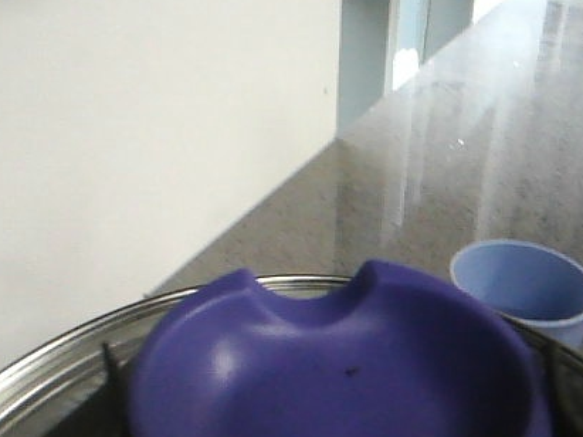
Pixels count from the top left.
Which has the lower depth value, the spot at (539, 267) or the spot at (538, 114)?
Of the spot at (539, 267) and the spot at (538, 114), the camera is closer to the spot at (539, 267).
Tell me: the spot at (285, 100) or the spot at (178, 87), which is nearer the camera?
Between the spot at (285, 100) and the spot at (178, 87), the lens is nearest to the spot at (178, 87).
Measure how far the spot at (538, 114) and the spot at (539, 267) are from each other. Measure in cm. Round it.
The direct distance between the spot at (538, 114) and the spot at (539, 267) works out to 54 centimetres.
Which one is more distant from the lens: the spot at (196, 390) or the spot at (53, 57)?
As for the spot at (196, 390) and the spot at (53, 57), the farther away is the spot at (53, 57).
how far away is the spot at (203, 402) from the camera in this shot
Measure in cm. Round it.
The camera depth at the spot at (203, 402) is 10 centimetres.
How far apart are the spot at (285, 100) and the spot at (203, 402) in real space, point to point (cm)? Round it.
Measured point to point, the spot at (285, 100) and the spot at (203, 402) are 61 centimetres apart.
Compute the norm of the vector from the spot at (53, 57) to the spot at (196, 390). Measure in cm. Round it.
The distance of the spot at (53, 57) from the spot at (196, 390) is about 35 centimetres.
